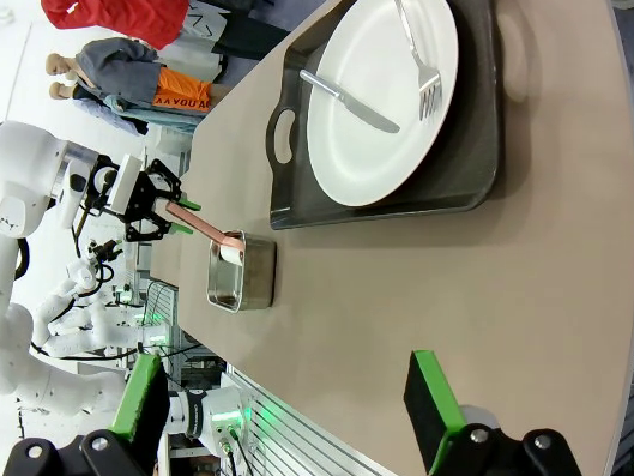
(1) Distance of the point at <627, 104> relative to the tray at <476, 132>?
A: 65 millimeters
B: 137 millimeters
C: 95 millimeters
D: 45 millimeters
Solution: B: 137 millimeters
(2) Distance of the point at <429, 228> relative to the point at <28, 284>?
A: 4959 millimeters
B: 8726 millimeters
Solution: A: 4959 millimeters
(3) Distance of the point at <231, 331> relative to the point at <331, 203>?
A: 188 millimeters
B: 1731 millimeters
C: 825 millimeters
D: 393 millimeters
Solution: D: 393 millimeters
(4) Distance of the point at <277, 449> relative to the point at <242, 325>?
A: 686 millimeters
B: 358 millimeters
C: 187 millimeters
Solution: B: 358 millimeters
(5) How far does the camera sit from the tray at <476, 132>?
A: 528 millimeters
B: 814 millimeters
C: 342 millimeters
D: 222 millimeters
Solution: C: 342 millimeters
